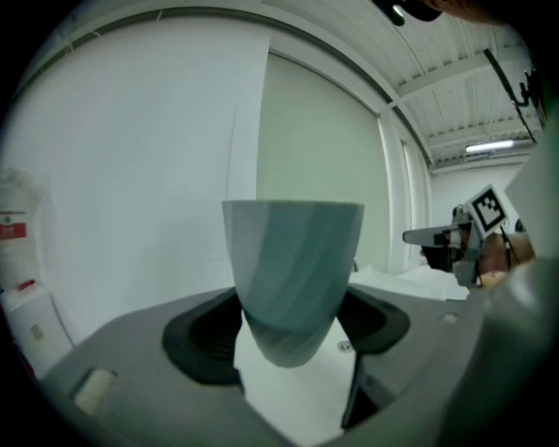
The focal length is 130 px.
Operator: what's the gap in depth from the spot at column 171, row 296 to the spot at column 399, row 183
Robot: 35.8 inches
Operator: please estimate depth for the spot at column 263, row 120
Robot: 23.3 inches
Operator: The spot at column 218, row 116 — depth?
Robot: 15.3 inches
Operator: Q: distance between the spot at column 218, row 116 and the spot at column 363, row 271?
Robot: 46.2 inches
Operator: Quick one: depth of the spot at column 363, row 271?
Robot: 31.6 inches
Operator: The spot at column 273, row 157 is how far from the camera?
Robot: 24.5 inches
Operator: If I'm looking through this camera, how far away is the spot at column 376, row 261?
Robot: 44.4 inches
